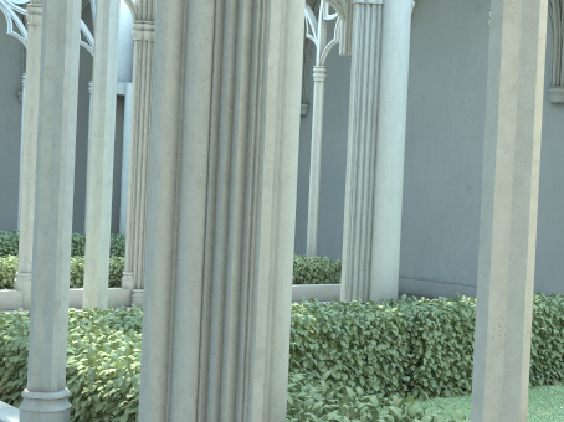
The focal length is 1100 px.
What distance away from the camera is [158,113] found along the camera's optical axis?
14.6ft

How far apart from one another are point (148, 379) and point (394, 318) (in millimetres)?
5622

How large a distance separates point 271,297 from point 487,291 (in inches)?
56.2

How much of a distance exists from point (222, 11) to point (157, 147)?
0.60 m

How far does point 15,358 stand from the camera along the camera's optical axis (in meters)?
7.11

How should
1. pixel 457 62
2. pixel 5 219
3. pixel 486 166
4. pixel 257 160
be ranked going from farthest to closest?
pixel 5 219
pixel 457 62
pixel 257 160
pixel 486 166

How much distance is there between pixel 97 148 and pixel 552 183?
39.3 feet

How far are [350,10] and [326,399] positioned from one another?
11.6m

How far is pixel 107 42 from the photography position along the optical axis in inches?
366

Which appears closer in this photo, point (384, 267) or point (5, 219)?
point (384, 267)

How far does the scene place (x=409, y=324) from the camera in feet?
33.3

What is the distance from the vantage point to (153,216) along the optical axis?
448cm

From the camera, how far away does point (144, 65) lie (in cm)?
1463

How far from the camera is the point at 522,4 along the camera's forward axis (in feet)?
10.6

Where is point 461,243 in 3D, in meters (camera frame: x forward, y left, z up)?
(21.38, -3.51, -0.65)

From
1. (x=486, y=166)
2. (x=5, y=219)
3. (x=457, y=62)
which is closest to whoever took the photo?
(x=486, y=166)

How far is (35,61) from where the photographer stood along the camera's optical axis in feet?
45.4

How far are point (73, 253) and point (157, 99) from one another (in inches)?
716

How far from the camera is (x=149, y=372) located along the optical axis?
447 cm

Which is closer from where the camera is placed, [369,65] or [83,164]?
[369,65]

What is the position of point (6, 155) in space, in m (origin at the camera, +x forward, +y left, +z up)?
(26.89, 6.42, 1.30)

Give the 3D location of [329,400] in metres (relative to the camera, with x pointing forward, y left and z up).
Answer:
(5.47, -0.24, -0.94)

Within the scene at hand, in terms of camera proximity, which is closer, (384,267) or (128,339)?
(128,339)
